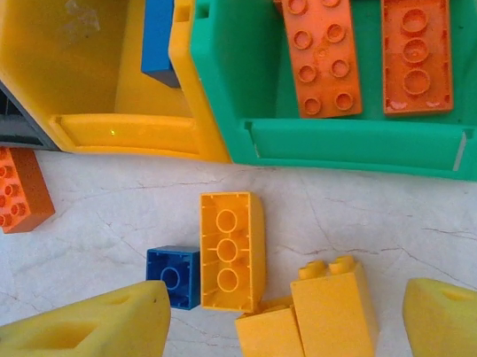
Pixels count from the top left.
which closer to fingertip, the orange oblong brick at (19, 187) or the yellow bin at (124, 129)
the yellow bin
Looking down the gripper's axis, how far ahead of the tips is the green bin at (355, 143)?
approximately 7 centimeters
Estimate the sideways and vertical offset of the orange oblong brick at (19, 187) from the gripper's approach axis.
left by 19 centimeters and down by 5 centimeters
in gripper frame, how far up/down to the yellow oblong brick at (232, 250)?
down by 5 centimeters
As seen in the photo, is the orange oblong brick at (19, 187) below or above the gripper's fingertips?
above
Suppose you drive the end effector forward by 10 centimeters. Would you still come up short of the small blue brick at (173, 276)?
no
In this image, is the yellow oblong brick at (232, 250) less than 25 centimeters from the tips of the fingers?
yes
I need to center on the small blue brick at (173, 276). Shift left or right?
left
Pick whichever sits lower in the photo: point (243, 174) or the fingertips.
the fingertips
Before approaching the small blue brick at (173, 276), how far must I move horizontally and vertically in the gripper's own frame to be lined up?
left by 6 centimeters and down by 7 centimeters
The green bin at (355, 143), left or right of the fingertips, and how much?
right by 3 centimeters
